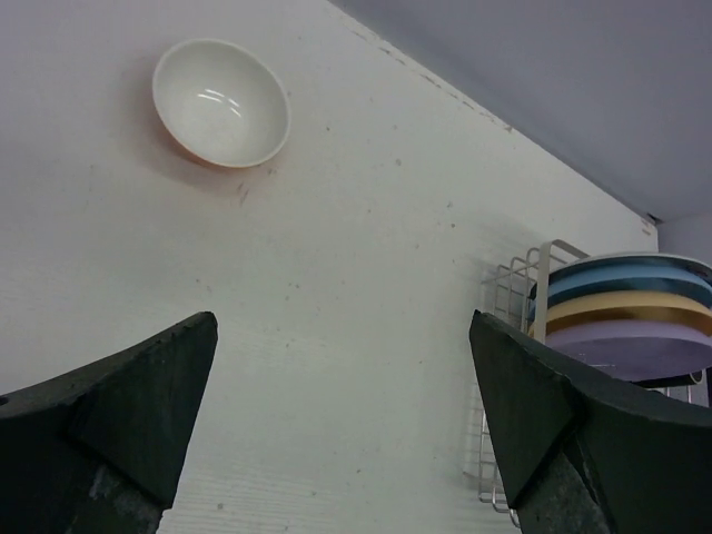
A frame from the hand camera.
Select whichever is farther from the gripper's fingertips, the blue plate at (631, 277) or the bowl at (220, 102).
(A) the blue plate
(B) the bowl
A
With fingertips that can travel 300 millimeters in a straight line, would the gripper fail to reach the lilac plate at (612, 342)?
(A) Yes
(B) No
A
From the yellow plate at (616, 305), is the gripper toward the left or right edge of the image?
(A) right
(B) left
B
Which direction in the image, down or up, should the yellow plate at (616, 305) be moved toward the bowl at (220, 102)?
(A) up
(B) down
A
